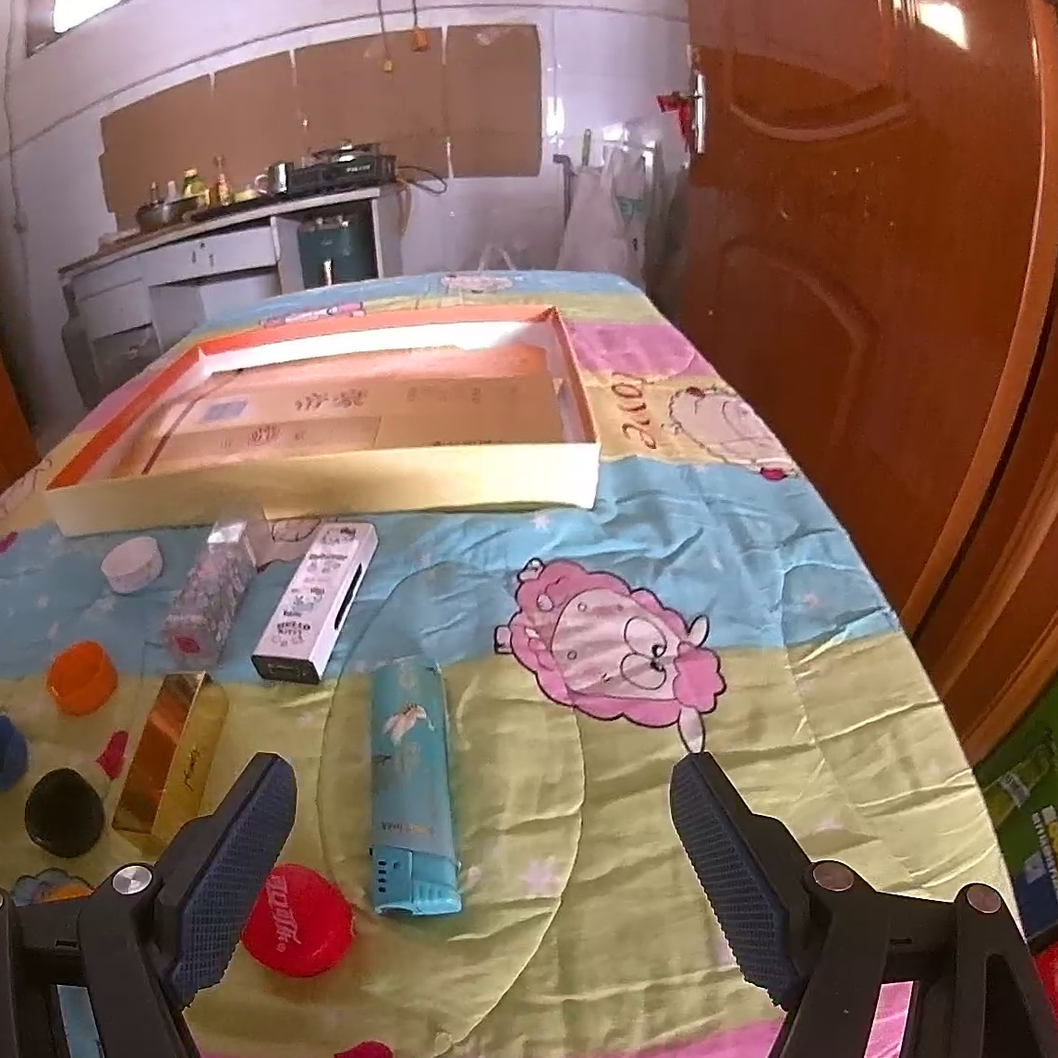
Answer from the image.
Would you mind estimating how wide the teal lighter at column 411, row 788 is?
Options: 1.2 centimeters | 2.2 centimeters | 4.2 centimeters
2.2 centimeters
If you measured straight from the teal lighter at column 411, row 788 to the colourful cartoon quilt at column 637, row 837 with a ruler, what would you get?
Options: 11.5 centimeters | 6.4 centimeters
6.4 centimeters
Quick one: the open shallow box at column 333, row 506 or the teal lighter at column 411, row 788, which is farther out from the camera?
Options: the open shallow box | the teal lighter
the open shallow box
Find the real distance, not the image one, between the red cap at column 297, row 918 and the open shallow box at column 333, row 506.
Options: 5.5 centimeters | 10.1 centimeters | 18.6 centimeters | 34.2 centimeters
18.6 centimeters
